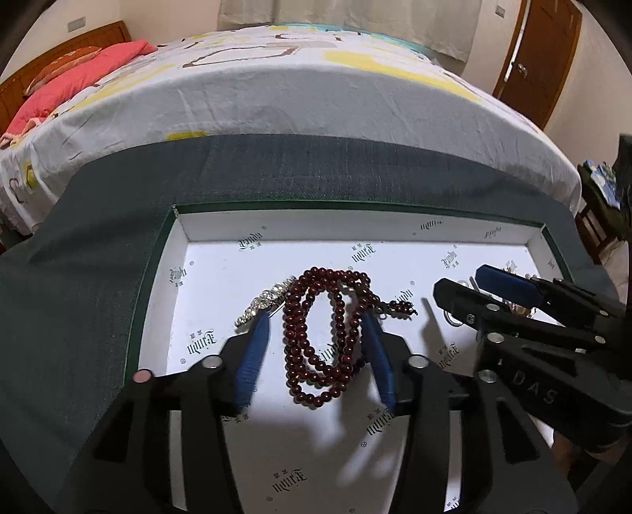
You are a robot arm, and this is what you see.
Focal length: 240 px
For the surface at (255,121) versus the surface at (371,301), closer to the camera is the surface at (371,301).
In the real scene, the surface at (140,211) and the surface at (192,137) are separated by 16 cm, point to point.
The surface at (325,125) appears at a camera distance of 28 cm.
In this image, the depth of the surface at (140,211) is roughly 18 cm.
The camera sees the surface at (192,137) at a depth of 28 cm.
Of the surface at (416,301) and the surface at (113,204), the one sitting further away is the surface at (113,204).
